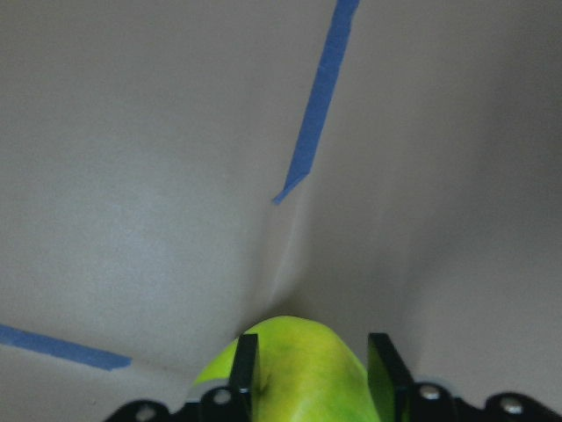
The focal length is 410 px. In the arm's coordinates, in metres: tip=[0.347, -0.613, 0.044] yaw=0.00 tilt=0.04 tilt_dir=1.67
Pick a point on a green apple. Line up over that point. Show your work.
Green apple: at (313, 378)
Spot straight below the gripper: (307, 322)
Gap right in the picture ≈ -0.001 m
Gap up in the picture ≈ 0.005 m, after correcting for the viewing angle (in raw pixels, the point is below the landing spot)
Picture right, in the arm's axes = (cos(yaw), sin(yaw)) = (cos(0.00), sin(0.00)) = (1.000, 0.000)
Picture up, in the arm's axes = (-sin(yaw), cos(yaw)) = (0.000, 1.000)
Move = gap right * picture right + gap up * picture up = -0.001 * (1.000, 0.000) + 0.005 * (0.000, 1.000) = (-0.001, 0.005) m
Goal = tip + move = (0.347, -0.613) + (-0.001, 0.005) = (0.346, -0.608) m
Length of the move = sqrt((-0.001)^2 + 0.005^2) = 0.005 m
Lined up before the move (within 0.02 m)? 0.005 < 0.02, so yes
